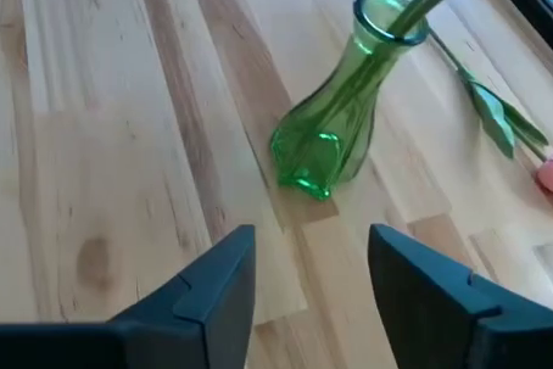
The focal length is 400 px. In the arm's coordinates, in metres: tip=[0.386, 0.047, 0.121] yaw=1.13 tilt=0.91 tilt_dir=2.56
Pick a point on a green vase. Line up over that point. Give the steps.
Green vase: at (328, 137)
Going straight down, the gripper lands at: (255, 327)
Error right in the picture ≈ 0.032 m
Error up in the picture ≈ 0.098 m
Picture right, in the arm's axes = (cos(yaw), sin(yaw)) = (cos(1.13), sin(1.13)) = (0.427, 0.904)
Picture up, in the arm's axes = (-sin(yaw), cos(yaw)) = (-0.904, 0.427)
Move = error right × picture right + error up × picture up = 0.032 × (0.427, 0.904) + 0.098 × (-0.904, 0.427) = (-0.075, 0.071) m
Target = tip + move = (0.386, 0.047) + (-0.075, 0.071) = (0.311, 0.118) m
Distance to move = √((-0.075)² + 0.071²) = 0.103 m
Lined up before the move (within 0.02 m)? 0.103 ≥ 0.02, so no
